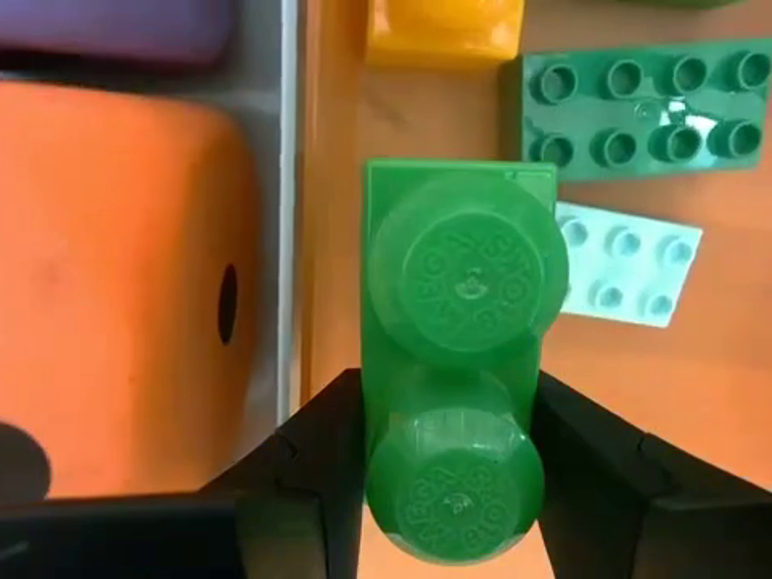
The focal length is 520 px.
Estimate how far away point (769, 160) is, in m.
0.16
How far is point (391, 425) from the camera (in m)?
0.08
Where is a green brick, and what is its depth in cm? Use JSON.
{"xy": [623, 113], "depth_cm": 13.2}
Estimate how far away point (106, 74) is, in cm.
13.8
